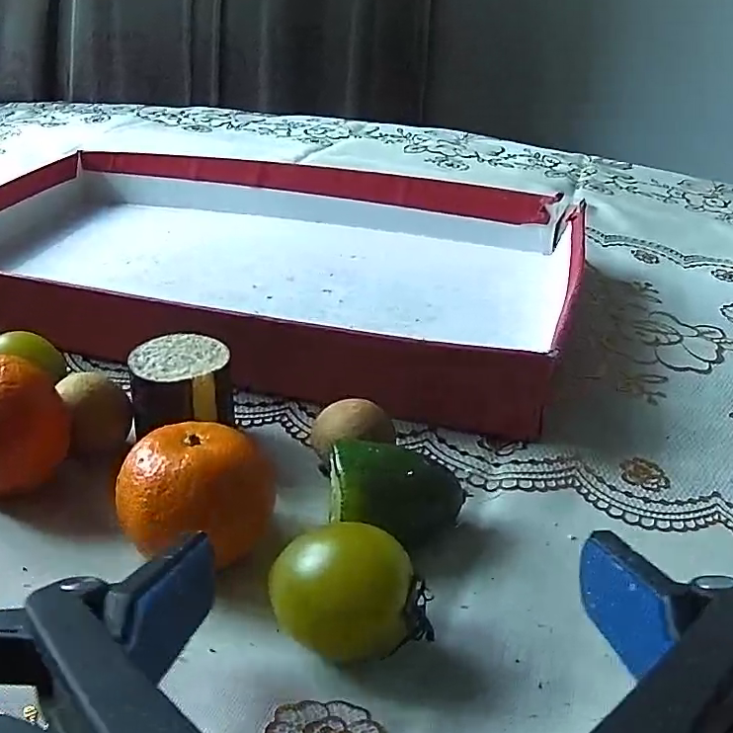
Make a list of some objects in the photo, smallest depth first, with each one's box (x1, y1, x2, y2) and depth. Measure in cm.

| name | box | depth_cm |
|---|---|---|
| green tomato | [269, 522, 431, 663] | 15.7 |
| green cucumber piece | [329, 440, 465, 550] | 20.0 |

